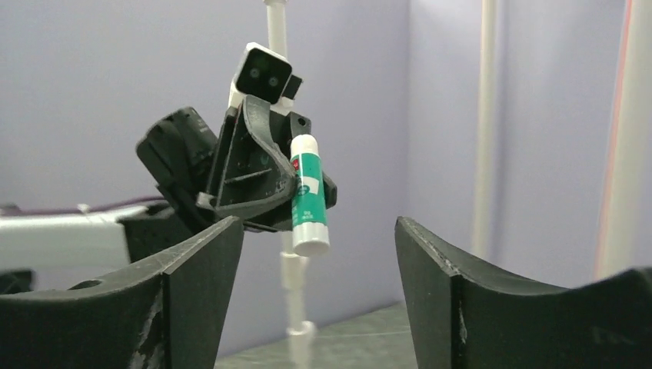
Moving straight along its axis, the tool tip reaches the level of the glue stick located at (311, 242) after 0.007 m.
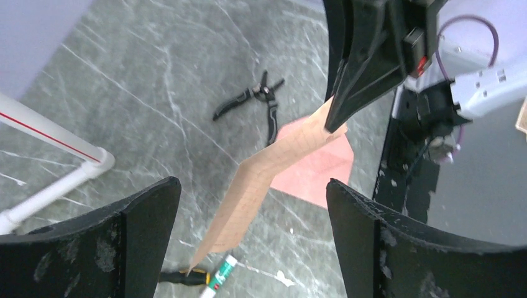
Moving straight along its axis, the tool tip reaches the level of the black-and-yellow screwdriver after 0.032 m.
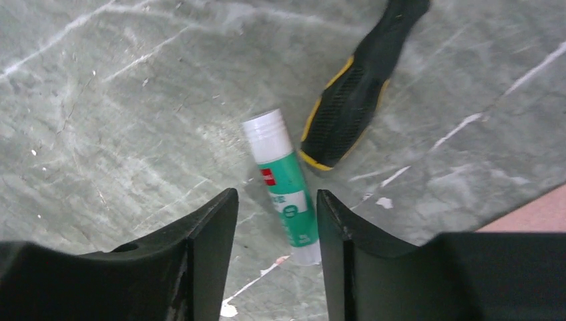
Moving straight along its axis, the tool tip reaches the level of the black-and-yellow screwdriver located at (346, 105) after 0.013 m.
